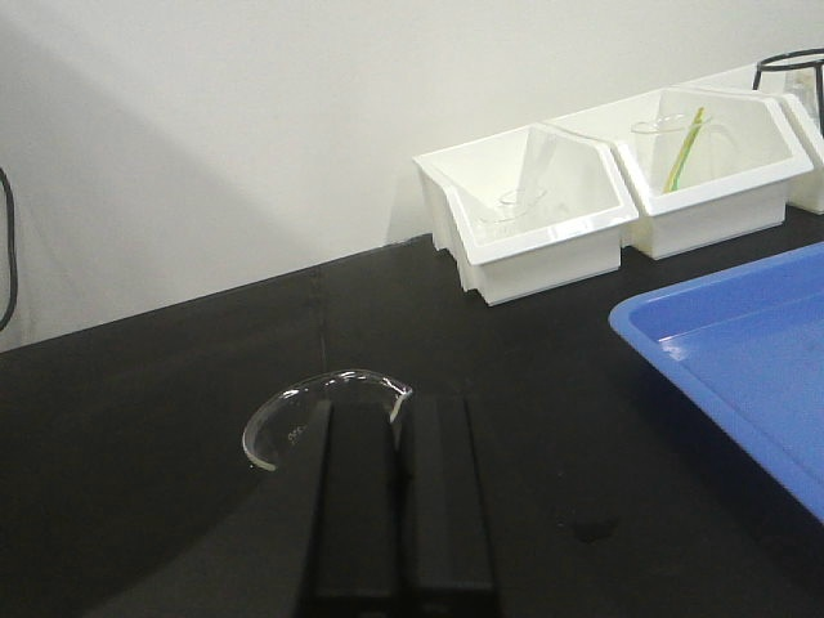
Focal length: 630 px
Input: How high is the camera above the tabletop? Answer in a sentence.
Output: It's 26.0 cm up.
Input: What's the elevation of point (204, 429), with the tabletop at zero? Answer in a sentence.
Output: It's 0.0 cm up.
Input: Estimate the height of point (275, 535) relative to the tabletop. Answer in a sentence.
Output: Its height is 20.9 cm.
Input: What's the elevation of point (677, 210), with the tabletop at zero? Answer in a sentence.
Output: It's 5.0 cm up.
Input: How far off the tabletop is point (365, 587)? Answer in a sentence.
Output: It's 20.3 cm up.
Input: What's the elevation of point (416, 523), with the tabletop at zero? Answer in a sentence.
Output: It's 20.2 cm up.
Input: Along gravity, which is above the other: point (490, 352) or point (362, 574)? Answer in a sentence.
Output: Point (362, 574) is higher.
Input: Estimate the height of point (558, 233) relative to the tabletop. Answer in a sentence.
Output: Its height is 5.9 cm.
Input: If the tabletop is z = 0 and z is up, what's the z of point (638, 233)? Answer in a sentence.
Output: Its height is 2.4 cm.
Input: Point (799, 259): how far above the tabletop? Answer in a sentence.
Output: Its height is 3.3 cm.
